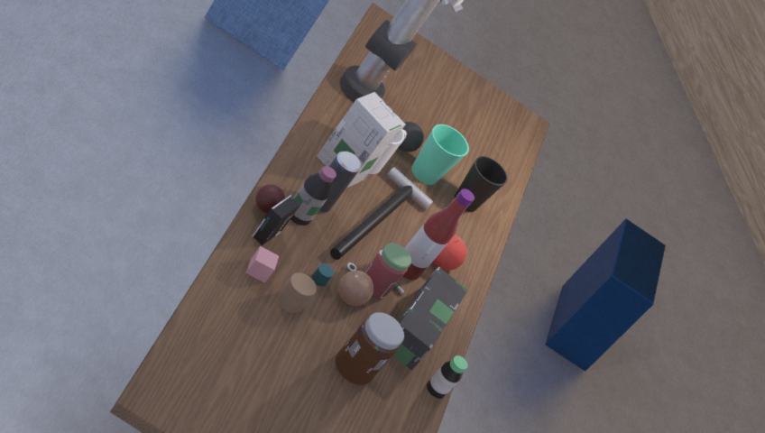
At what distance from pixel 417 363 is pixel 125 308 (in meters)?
1.091

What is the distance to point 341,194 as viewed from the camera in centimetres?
287.0

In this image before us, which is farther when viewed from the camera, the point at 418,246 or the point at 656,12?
the point at 656,12

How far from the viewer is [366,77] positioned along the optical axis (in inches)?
124.91

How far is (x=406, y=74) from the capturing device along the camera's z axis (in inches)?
132.88

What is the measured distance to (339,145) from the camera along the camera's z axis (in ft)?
9.718

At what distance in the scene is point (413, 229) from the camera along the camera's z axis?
301.1 cm

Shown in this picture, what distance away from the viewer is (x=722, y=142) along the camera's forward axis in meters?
5.552

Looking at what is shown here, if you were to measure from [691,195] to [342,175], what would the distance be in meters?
2.746

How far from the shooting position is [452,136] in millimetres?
3132

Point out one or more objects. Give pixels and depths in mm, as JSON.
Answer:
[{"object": "ball", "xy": [269, 197], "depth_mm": 2773}]

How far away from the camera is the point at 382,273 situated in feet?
9.066

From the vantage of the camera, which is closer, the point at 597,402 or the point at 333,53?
the point at 597,402

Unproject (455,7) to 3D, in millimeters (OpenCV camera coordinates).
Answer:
(166, -476, 3316)

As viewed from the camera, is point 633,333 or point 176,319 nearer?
point 176,319

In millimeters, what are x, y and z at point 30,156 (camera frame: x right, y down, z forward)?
(-903, -154, 3729)

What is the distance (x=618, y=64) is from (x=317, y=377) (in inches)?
131.90

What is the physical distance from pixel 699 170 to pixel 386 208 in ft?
8.988
